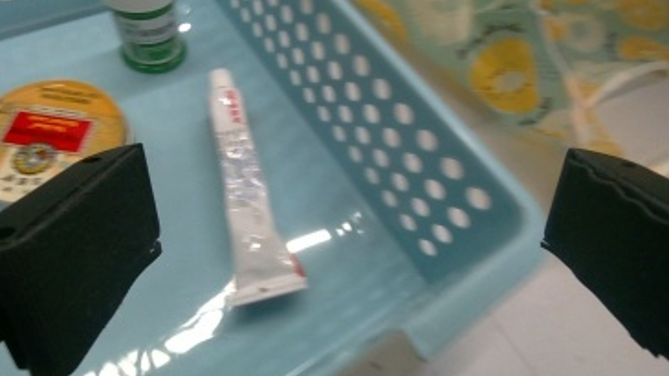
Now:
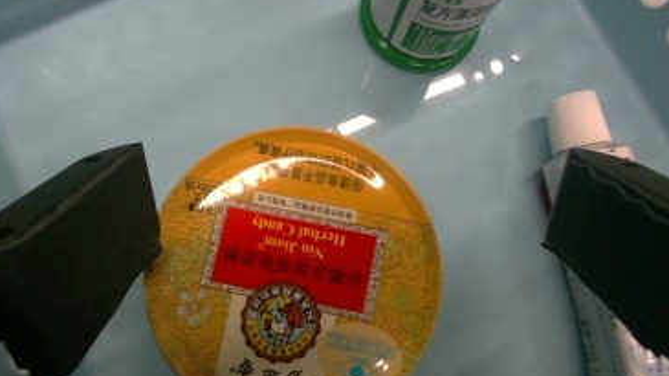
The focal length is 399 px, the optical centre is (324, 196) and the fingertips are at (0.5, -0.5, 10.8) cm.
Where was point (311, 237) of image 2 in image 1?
[59, 123]
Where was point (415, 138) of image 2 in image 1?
[146, 101]
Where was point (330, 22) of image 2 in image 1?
[101, 55]
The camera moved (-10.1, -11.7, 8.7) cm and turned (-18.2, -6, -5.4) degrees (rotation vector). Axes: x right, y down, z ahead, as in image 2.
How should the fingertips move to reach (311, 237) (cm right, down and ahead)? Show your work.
In image 1: (59, 123)
Lens distortion: small
Corrected for the turn = (59, 123) rotated by (18.2, 6, 5.4) degrees = (102, -37)
Parallax in y = -37 - 237 = -274 px
Pixels from centre = -37 - 196 = -233 px
Depth = (focal length * move down - pixels from centre * move ahead) / parallax = (399 * (-11.7) - (-233) * 8.7) / (-274) = (-4668.3 - (-2027.1)) / (-274) = -2641.2 / (-274) = 9.6 cm
Right of the camera = (x - centre x) * depth / focal length = (311 - 324) * 9.6 / 399 = -0.3 cm
Down from the camera = (y - centre y) * depth / focal length = (237 - 196) * 9.6 / 399 = 1.0 cm
Offset = (right, down, depth) - fingertips = (-0.3, 1.0, 9.6) - (0.5, -0.5, 10.8) = (-0.8, 1.5, -1.2) cm
Between the fingers? maybe
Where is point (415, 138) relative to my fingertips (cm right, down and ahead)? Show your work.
In image 1: (146, 101)
Lens distortion: small
Corrected for the turn = (146, 101) rotated by (18.2, 6, 5.4) degrees = (190, -59)
Parallax in x = 190 - 415 = -225 px
Pixels from centre = 190 - 324 = -134 px
Depth = (focal length * move right - pixels from centre * move ahead) / parallax = (399 * (-10.1) - (-134) * 8.7) / (-225) = (-4029.9 - (-1165.8)) / (-225) = -2864.1 / (-225) = 12.7 cm
Right of the camera = (x - centre x) * depth / focal length = (415 - 324) * 12.7 / 399 = 2.9 cm
Down from the camera = (y - centre y) * depth / focal length = (138 - 196) * 12.7 / 399 = -1.8 cm
Offset = (right, down, depth) - fingertips = (2.9, -1.8, 12.7) - (0.5, -0.5, 10.8) = (2.4, -1.3, 1.9) cm
Between the fingers? no
